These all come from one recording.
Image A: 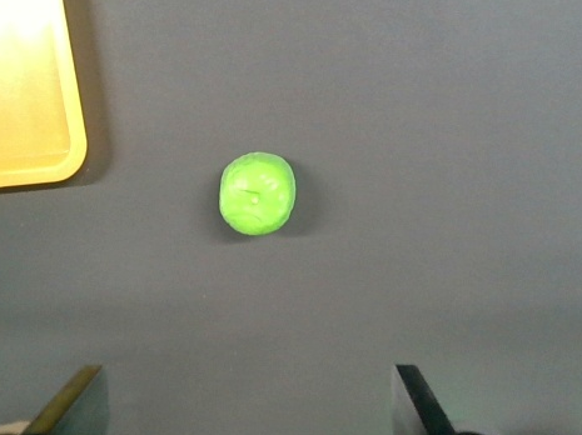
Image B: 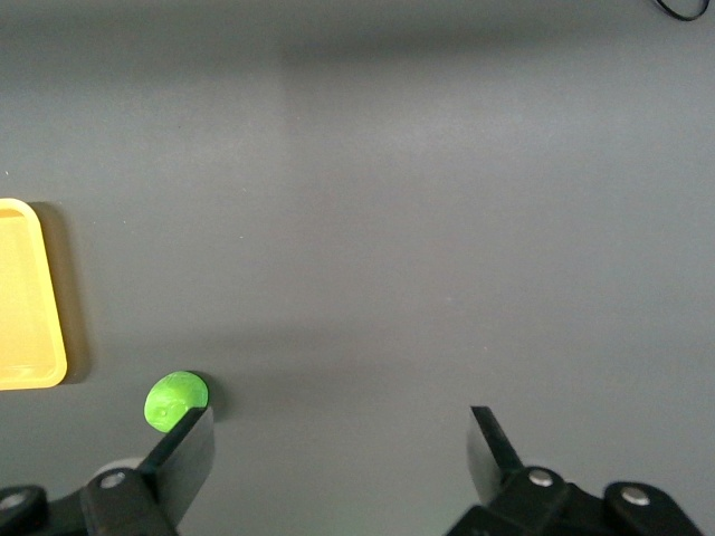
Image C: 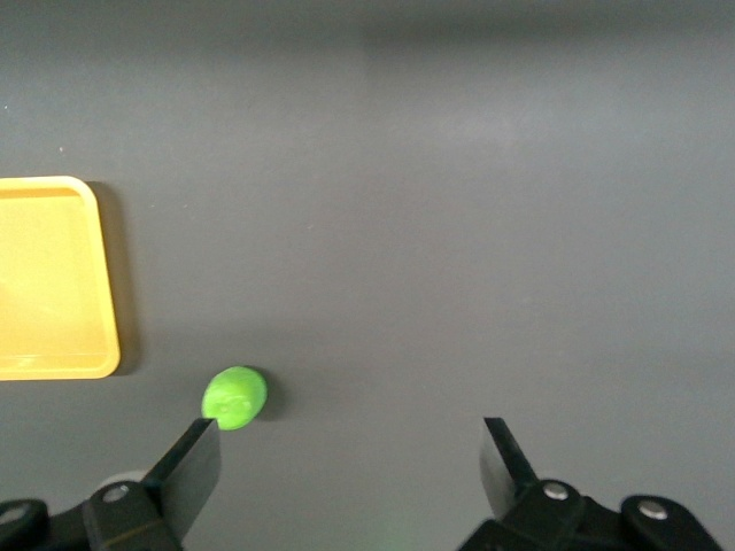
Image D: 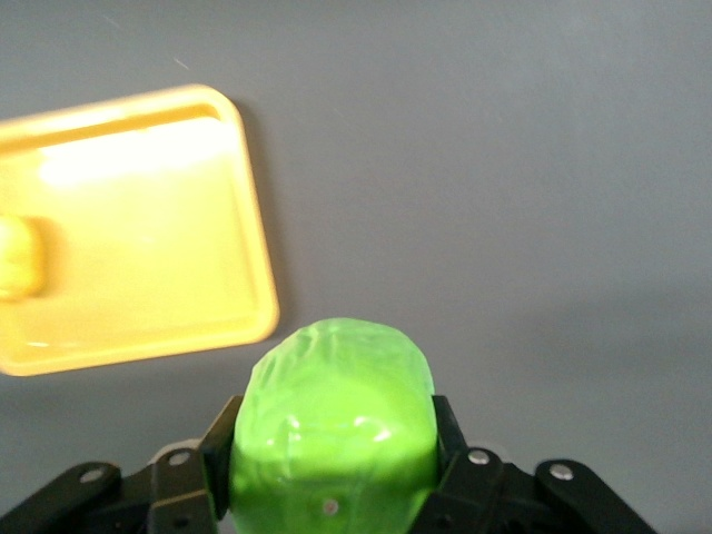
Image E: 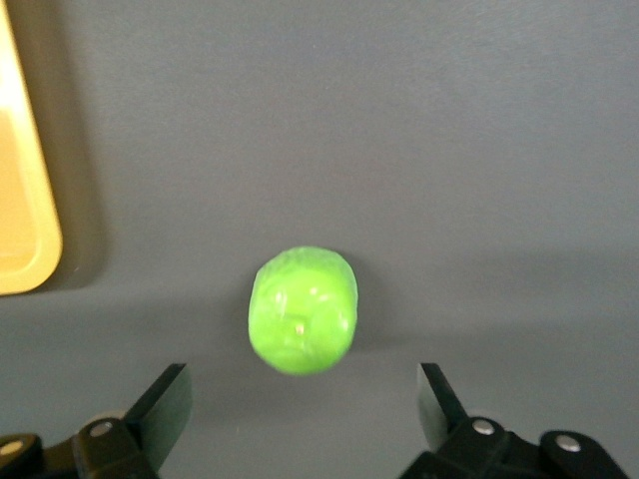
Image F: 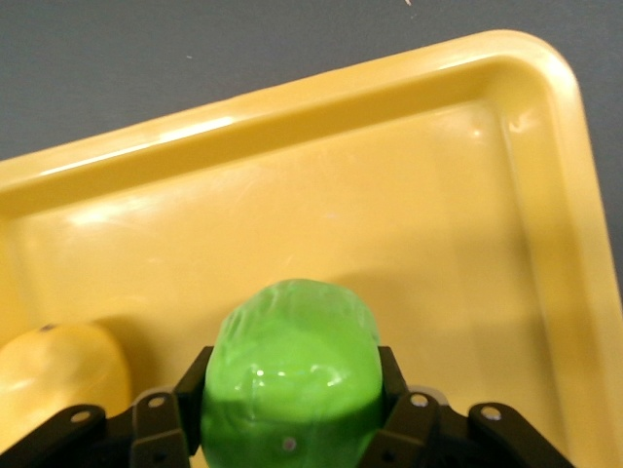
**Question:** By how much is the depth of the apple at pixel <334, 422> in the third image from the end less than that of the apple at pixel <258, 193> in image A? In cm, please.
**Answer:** 29.2 centimeters

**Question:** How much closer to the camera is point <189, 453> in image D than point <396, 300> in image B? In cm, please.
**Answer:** 47.1 centimeters

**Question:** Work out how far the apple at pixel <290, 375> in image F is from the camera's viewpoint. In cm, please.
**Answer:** 12.2 centimeters

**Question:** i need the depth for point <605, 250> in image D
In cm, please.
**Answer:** 45.7 centimeters

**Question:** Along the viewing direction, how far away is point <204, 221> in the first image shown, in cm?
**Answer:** 48.1 centimeters

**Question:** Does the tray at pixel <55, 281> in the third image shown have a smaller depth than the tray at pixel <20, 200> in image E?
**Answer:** No

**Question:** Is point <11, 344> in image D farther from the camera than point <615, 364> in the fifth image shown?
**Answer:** Yes

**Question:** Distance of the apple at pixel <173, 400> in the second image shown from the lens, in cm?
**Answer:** 56.7 centimeters

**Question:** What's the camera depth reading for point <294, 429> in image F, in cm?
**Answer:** 11.9 centimeters

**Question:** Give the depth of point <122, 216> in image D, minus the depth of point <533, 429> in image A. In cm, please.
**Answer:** -7.2 centimeters

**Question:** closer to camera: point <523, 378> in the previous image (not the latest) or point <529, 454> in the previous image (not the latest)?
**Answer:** Point <529, 454> in the previous image (not the latest)

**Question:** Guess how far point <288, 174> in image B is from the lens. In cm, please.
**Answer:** 56.9 centimeters

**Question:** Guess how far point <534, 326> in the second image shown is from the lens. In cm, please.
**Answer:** 58.5 centimeters

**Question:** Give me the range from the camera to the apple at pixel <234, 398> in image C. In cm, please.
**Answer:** 55.1 centimeters

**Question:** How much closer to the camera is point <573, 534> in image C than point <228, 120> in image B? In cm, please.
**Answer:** 46.9 centimeters

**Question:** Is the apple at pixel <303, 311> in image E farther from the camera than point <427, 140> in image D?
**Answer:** No

